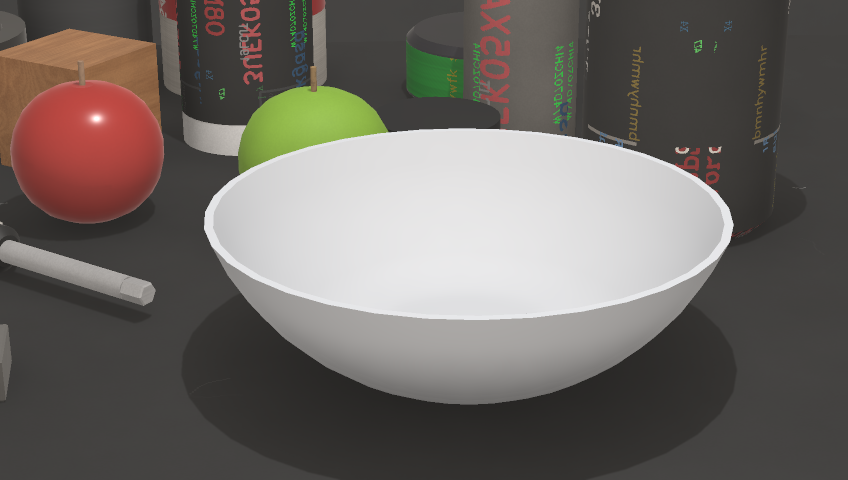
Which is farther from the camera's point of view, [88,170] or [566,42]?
[566,42]

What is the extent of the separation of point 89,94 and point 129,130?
0.023 m

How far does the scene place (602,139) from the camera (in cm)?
66.8

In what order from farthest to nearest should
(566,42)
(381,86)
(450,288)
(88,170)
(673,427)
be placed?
(381,86) → (566,42) → (88,170) → (450,288) → (673,427)

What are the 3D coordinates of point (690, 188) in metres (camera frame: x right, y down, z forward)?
(0.095, -0.018, 0.588)

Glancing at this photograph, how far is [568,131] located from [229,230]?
0.804 feet

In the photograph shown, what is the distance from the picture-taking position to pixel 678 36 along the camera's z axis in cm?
63.3

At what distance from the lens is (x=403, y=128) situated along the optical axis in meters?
0.701

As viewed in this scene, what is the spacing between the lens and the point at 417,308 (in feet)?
1.984

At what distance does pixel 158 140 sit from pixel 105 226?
0.141 ft

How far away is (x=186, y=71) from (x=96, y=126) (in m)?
0.117

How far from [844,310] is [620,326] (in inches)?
5.85

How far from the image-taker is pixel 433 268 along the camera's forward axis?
62.6 cm

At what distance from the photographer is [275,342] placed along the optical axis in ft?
1.928

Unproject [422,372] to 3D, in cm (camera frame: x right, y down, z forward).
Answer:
(0.0, 4.0, 50.3)

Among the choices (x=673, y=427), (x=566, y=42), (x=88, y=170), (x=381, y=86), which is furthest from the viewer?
(x=381, y=86)

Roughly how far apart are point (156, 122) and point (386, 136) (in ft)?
0.367

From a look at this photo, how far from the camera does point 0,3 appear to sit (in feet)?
4.207

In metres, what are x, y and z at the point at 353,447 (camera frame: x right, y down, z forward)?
(-0.022, 0.065, 0.517)

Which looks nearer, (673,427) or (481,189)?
(673,427)

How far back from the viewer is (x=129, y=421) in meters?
0.533

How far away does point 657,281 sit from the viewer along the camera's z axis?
58.1cm
